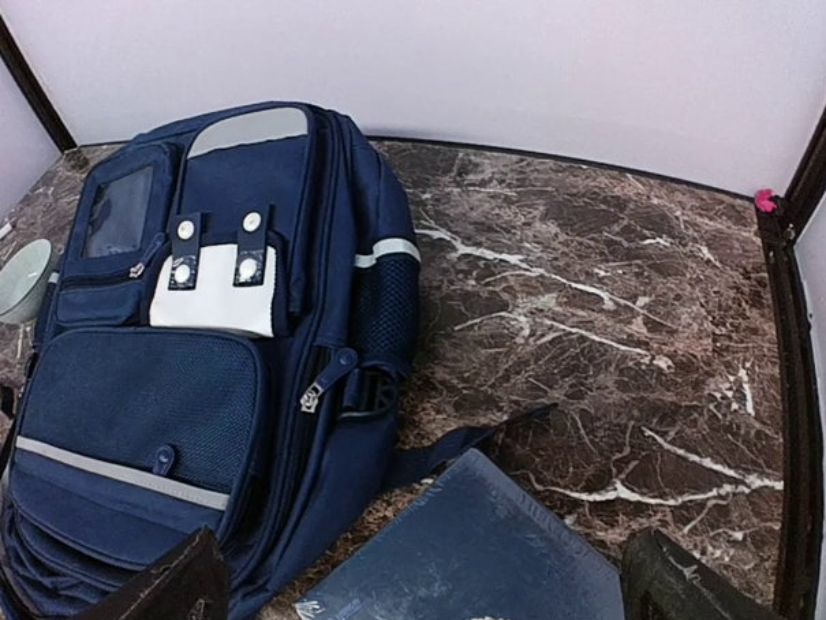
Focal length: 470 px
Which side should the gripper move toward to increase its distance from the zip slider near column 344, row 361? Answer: Right.
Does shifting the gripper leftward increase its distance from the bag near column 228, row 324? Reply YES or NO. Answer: NO.
